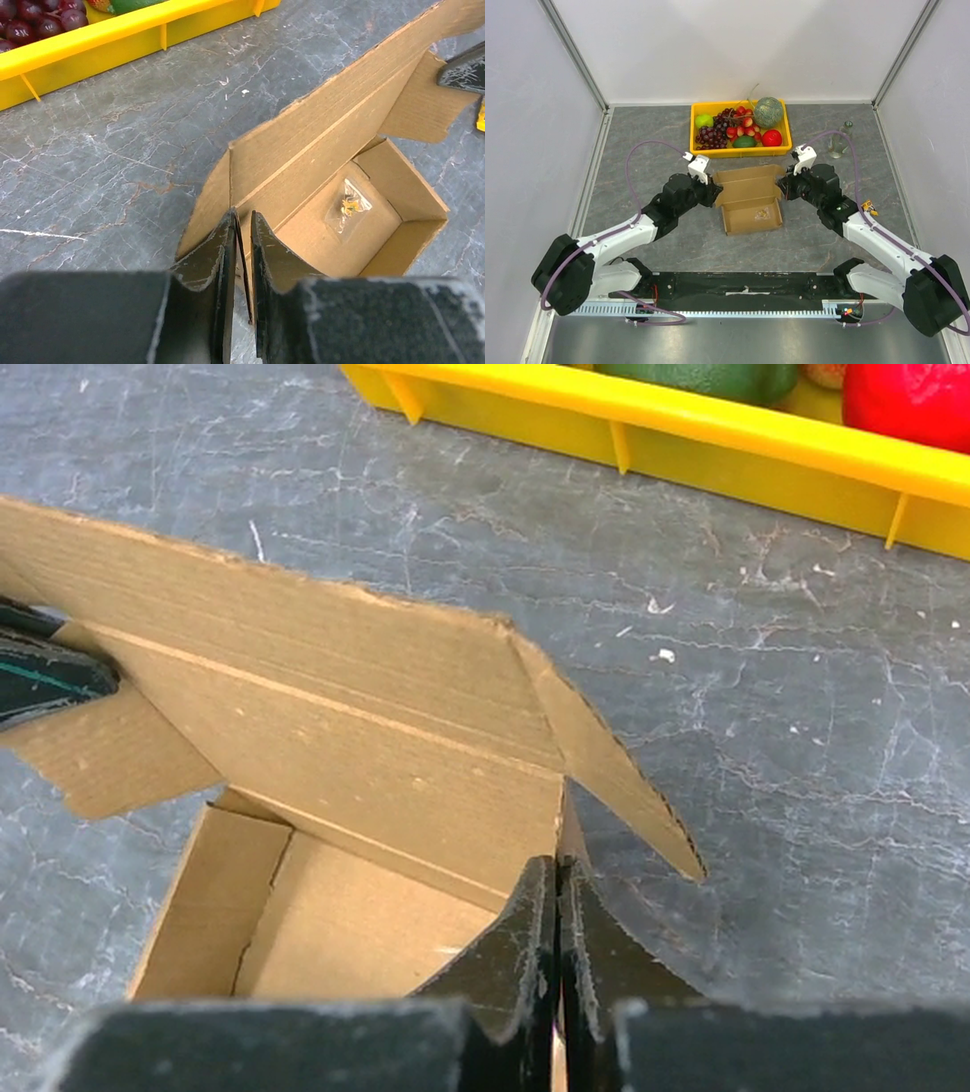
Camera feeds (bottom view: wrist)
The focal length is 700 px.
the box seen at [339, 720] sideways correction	2 in left
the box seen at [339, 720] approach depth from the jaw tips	2 in
